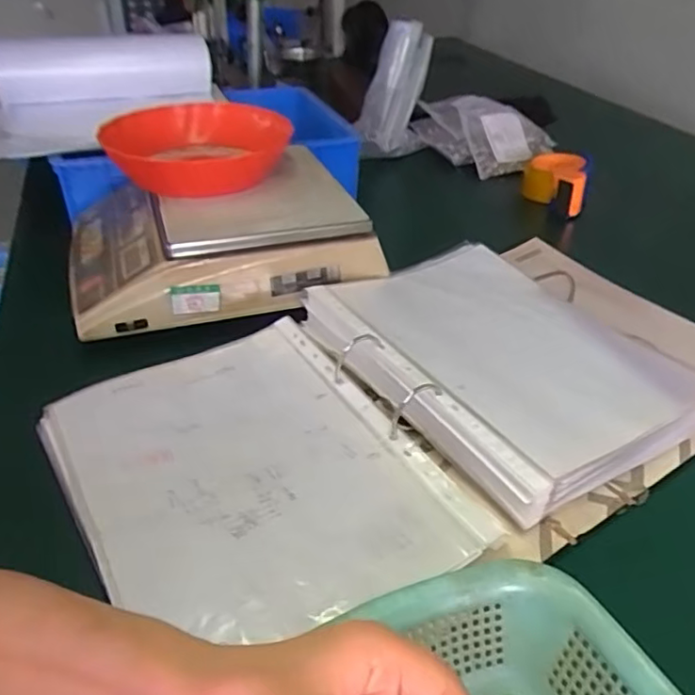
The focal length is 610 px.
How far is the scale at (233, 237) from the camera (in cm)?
67.7
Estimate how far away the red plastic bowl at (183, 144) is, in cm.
69.2
